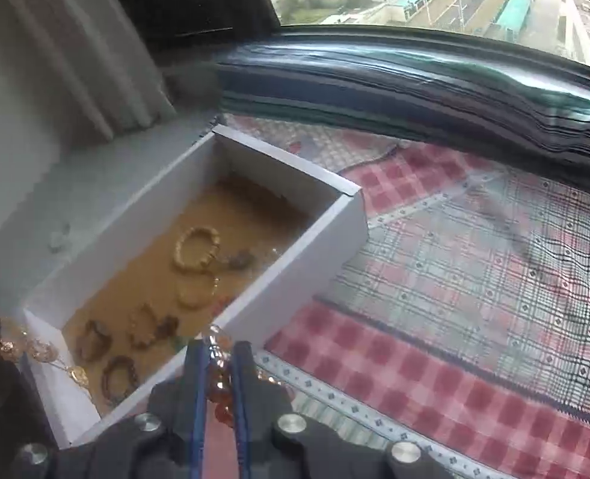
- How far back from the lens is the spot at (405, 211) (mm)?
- It's roughly 519 mm from the lens.
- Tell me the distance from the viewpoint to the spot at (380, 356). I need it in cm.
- Close to 40.5 cm.
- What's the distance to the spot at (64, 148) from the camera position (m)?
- 0.987 m, roughly.
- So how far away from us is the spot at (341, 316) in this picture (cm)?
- Estimated at 45.0 cm.
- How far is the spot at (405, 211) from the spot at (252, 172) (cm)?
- Just about 25.5 cm.
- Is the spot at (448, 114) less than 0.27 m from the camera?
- no
